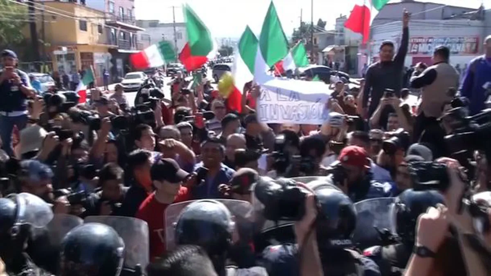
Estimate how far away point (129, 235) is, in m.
3.355
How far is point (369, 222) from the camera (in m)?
3.648
